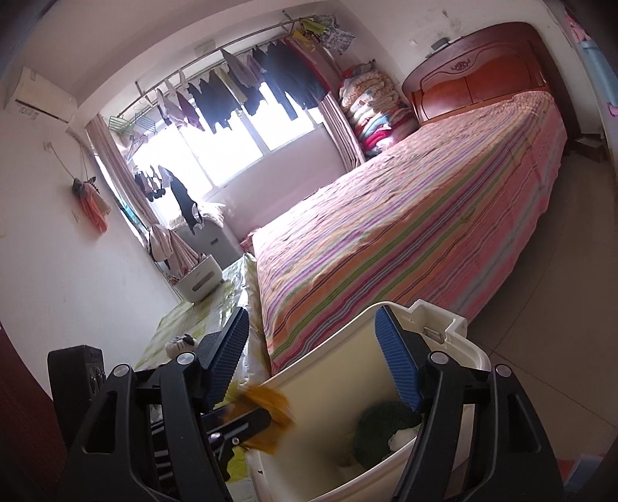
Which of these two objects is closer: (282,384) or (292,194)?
(282,384)

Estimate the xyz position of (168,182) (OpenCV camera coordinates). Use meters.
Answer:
(-1.288, -0.640, 1.808)

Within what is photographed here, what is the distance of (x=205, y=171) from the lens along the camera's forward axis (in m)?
2.567

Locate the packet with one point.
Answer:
[279, 407]

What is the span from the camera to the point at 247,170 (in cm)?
272.3

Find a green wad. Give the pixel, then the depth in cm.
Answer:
(382, 429), 23.6 cm

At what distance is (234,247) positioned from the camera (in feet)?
7.594

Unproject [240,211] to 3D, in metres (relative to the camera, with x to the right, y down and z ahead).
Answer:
(-0.857, -0.510, 2.768)

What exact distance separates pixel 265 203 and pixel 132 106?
6.620 feet

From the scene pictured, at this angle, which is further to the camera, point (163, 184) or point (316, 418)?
point (163, 184)

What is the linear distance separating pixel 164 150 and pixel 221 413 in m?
3.125

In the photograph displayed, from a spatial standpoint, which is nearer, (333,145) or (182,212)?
(182,212)

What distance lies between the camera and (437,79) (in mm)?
1505

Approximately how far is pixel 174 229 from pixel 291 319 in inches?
80.56

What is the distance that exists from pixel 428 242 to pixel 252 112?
2.504m

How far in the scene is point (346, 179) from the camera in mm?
1378

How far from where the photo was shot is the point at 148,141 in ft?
6.798

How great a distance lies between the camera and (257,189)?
278.6cm

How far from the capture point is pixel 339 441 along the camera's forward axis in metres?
0.251
